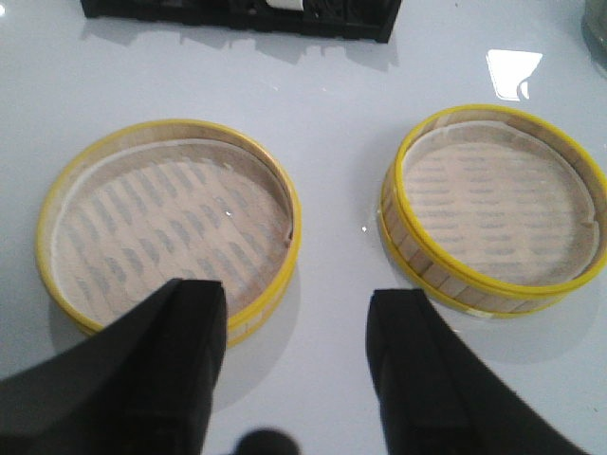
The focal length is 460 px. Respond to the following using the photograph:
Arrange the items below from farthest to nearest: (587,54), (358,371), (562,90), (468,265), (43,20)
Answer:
(587,54) → (562,90) → (43,20) → (468,265) → (358,371)

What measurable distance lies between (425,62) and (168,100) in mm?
344

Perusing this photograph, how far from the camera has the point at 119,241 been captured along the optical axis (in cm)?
42.2

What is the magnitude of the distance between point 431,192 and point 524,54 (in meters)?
0.329

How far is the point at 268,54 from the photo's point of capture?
60.9 cm

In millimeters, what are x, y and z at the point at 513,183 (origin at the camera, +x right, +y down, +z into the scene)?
(224, -25, 501)

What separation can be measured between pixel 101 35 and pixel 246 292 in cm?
39.9

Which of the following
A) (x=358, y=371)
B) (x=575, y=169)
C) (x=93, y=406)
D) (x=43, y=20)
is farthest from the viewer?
(x=43, y=20)

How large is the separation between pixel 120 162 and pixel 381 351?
1.368ft

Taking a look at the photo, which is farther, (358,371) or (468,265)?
(468,265)

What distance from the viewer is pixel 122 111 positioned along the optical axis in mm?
534

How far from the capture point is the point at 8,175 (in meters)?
0.477

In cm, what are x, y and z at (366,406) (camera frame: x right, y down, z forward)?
(5.4, 17.2, 40.2)

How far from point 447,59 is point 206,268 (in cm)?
44.7

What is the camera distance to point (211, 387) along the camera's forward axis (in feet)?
0.325

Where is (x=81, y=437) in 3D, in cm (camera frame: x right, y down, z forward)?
(-3.1, 3.2, 6.6)

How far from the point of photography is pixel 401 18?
679 millimetres

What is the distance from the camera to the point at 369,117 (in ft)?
1.883

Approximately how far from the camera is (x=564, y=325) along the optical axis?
0.457 m

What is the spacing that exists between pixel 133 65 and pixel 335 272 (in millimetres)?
354

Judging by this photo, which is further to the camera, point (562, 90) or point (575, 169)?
point (562, 90)

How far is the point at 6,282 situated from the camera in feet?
1.386
